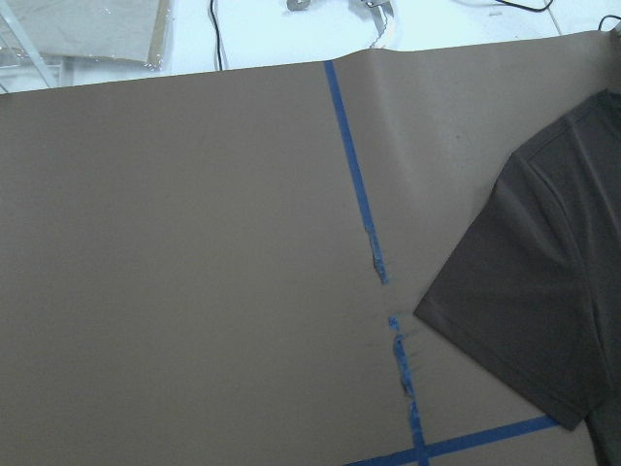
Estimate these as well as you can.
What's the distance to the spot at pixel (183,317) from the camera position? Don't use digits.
forty centimetres
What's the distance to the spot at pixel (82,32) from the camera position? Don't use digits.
fifty-nine centimetres
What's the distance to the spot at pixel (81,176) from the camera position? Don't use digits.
forty-three centimetres
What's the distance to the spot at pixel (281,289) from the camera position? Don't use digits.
forty-one centimetres
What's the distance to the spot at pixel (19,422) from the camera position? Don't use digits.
thirty-six centimetres
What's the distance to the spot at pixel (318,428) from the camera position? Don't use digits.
thirty-eight centimetres
